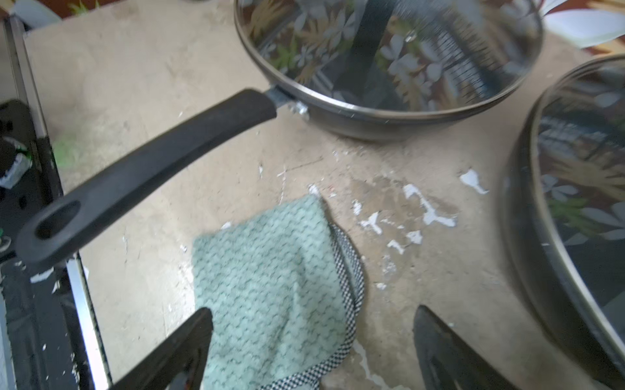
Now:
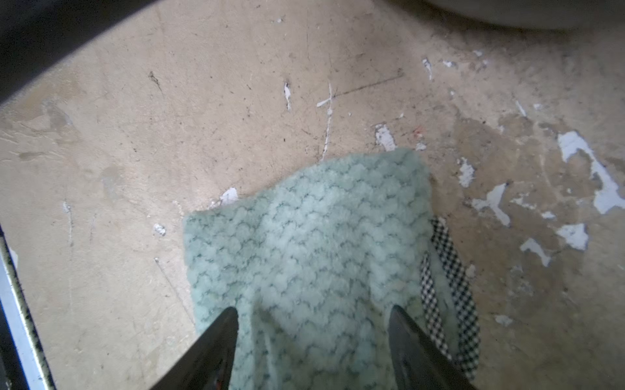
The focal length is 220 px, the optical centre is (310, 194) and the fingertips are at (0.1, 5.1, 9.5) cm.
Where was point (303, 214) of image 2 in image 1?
[264, 233]
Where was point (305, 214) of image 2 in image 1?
[265, 233]
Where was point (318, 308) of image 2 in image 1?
[271, 276]
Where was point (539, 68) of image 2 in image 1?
[392, 153]
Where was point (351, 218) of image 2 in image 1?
[285, 232]
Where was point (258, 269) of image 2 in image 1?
[234, 266]
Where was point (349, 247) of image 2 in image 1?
[287, 246]
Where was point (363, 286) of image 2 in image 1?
[297, 264]
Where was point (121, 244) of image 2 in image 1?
[157, 259]
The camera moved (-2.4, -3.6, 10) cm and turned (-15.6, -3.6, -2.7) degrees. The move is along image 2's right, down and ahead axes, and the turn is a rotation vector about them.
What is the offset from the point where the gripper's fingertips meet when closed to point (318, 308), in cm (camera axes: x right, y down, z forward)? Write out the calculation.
In image 1: (271, 276)
Lens distortion: small
Corrected for the turn = (271, 276) rotated by (15.6, 3.6, 2.7) degrees = (285, 211)
Parallax in y = 211 - 308 = -97 px
Pixels from centre = 211 - 194 = 17 px
Depth = (focal length * move down - pixels from centre * move ahead) / parallax = (220 * (-3.6) - 17 * 10) / (-97) = (-792 - 170) / (-97) = -962 / (-97) = 9.9 cm
Right of the camera: about 0.3 cm
Down from the camera: about 4.8 cm
From the fingertips = (right, down, depth) - fingertips = (0.3, 4.8, 9.9) - (0.1, 5.1, 9.5) = (0.2, -0.3, 0.4) cm
Is that point where the fingertips would close? yes
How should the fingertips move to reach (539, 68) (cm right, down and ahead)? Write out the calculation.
In image 1: (392, 153)
Lens distortion: small
Corrected for the turn = (392, 153) rotated by (15.6, 3.6, 2.7) degrees = (420, 89)
Parallax in x = 420 - 539 = -119 px
Pixels from centre = 420 - 310 = 110 px
Depth = (focal length * move right - pixels from centre * move ahead) / parallax = (220 * (-2.4) - 110 * 10) / (-119) = (-528 - 1100) / (-119) = -1628 / (-119) = 13.7 cm
Right of the camera: about 14.3 cm
Down from the camera: about -7.3 cm
From the fingertips = (right, down, depth) - fingertips = (14.3, -7.3, 13.7) - (0.1, 5.1, 9.5) = (14.2, -12.4, 4.2) cm
Is that point where the fingertips would close? no
